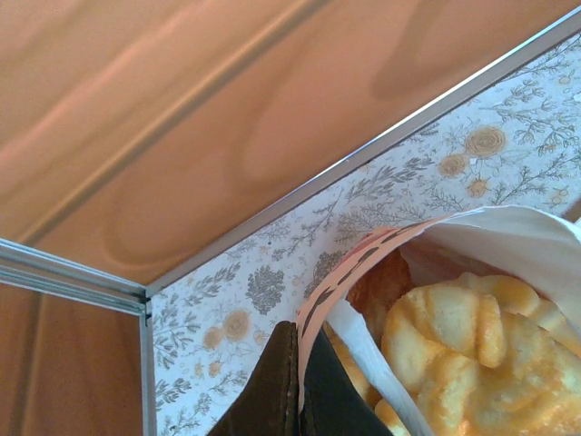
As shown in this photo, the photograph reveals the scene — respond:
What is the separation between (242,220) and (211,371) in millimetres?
213

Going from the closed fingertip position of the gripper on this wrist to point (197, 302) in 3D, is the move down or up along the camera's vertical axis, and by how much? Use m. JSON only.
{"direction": "down", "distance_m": 0.086}

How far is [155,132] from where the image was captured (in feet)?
1.275

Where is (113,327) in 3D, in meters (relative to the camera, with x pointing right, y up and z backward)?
(-0.280, -0.174, -0.556)

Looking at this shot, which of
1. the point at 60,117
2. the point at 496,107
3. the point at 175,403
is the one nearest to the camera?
the point at 60,117

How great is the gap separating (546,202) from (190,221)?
42.5 centimetres

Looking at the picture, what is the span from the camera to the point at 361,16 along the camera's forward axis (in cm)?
35.3

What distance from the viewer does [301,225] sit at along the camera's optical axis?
457 millimetres

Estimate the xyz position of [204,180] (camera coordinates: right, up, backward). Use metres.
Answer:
(-0.112, 0.048, -0.460)

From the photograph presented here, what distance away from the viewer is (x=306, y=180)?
1.659 feet

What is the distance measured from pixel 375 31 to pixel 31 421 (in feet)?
1.885

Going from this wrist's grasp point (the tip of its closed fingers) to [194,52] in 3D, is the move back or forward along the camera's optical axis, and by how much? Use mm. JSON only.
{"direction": "forward", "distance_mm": 241}

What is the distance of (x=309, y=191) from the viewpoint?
0.481 m

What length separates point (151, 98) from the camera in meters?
0.359

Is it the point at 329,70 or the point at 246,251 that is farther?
the point at 246,251

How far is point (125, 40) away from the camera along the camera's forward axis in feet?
1.020

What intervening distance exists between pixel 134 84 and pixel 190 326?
0.315 metres

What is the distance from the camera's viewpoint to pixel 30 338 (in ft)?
1.459

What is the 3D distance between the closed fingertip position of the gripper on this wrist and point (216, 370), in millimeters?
383

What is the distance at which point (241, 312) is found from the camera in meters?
0.450

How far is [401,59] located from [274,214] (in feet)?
0.823

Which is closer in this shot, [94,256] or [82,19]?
[82,19]

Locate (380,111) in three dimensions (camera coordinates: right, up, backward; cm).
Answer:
(11.4, 13.4, -44.8)

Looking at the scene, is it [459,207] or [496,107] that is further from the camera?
[496,107]

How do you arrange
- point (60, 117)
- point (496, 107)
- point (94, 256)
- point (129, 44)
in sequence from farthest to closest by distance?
point (94, 256)
point (496, 107)
point (60, 117)
point (129, 44)

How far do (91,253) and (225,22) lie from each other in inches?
14.74

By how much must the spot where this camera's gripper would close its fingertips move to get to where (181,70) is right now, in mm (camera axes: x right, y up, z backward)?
(-110, 177, -251)
